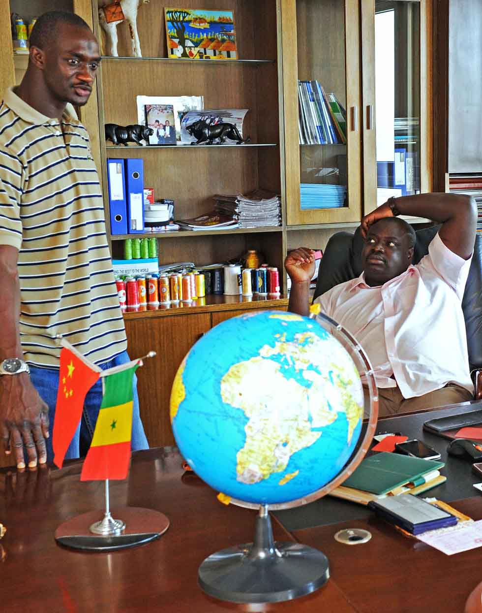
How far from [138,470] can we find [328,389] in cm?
66

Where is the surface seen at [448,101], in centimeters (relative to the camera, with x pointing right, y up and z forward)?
(104, 103, 369)

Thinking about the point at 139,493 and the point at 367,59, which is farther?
the point at 367,59

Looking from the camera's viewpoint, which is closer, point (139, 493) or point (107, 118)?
point (139, 493)

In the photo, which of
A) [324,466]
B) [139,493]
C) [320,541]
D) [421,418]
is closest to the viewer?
[324,466]

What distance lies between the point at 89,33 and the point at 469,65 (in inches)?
93.9

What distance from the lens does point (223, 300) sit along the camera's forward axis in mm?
3488

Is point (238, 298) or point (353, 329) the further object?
point (238, 298)

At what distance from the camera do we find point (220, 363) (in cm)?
96

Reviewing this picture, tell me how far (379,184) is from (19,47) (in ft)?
5.96

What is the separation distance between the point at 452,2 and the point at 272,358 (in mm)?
3274

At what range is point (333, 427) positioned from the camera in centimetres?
96

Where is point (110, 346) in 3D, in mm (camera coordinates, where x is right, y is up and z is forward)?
(-360, -110, 2027)

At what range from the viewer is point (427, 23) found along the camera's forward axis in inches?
146

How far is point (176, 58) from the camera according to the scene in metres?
3.45

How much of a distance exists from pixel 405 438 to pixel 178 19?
8.63ft

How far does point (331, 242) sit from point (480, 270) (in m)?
0.59

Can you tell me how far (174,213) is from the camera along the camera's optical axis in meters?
3.72

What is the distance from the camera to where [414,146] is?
378 cm

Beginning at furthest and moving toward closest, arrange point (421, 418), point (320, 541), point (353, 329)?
point (353, 329)
point (421, 418)
point (320, 541)

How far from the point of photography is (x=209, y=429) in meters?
0.95

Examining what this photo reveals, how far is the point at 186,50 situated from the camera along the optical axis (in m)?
3.54

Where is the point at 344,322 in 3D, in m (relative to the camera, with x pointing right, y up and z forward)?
(0.37, -0.06, 2.66)
